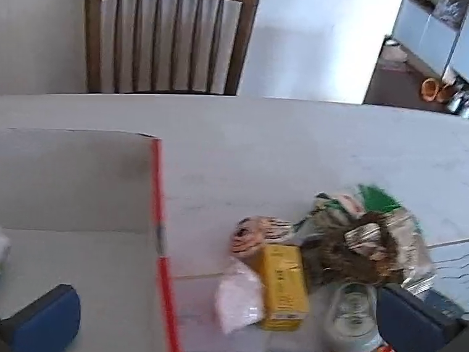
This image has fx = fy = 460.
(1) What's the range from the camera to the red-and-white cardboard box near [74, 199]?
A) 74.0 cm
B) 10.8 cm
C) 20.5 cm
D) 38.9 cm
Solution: D
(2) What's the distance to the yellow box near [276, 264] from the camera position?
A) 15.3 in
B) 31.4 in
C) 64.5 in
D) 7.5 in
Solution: A
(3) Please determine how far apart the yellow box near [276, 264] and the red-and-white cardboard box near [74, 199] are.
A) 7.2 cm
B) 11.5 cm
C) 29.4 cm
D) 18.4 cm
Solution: D
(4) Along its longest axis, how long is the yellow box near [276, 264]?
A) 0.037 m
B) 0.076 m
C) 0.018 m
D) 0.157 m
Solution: B
